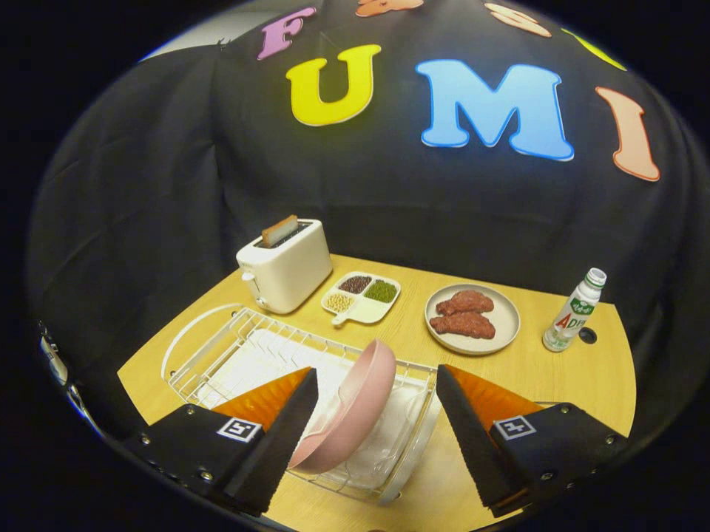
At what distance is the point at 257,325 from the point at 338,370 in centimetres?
20.2

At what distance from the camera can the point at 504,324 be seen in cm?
39.3

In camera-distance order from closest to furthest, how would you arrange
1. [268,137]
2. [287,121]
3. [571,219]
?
1. [571,219]
2. [287,121]
3. [268,137]

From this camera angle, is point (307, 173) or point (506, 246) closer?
point (506, 246)

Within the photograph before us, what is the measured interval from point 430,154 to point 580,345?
576 millimetres

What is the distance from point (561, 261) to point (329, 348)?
581 mm

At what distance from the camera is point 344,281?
23.59 inches

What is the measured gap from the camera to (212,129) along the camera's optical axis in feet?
2.257

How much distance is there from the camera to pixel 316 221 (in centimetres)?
59.2

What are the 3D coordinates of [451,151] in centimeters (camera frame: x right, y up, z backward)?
(20.8, 30.1, -45.7)

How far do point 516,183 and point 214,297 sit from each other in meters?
0.859

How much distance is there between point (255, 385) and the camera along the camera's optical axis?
349mm

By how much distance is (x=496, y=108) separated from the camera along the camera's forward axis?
351mm

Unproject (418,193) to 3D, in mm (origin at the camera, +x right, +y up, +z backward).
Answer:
(148, 203, -545)

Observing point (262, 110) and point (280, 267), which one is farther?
point (262, 110)

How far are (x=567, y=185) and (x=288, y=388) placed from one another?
0.624 metres

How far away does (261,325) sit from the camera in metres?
0.486

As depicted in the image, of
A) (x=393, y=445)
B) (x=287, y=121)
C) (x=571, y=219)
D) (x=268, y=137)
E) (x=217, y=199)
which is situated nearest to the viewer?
(x=393, y=445)

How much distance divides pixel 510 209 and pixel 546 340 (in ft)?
1.106

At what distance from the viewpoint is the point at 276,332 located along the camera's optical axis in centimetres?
46.8

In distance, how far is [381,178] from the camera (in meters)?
0.567

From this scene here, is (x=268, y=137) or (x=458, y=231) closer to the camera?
(x=458, y=231)

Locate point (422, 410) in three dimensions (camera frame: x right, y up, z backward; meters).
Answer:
(0.088, -0.231, -0.271)
